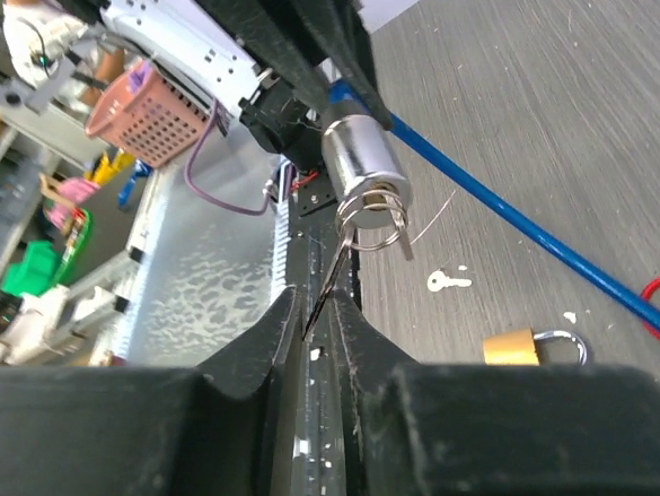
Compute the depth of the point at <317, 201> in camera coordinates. approx. 60.6 centimeters
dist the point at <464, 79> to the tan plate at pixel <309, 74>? I don't see a tan plate.
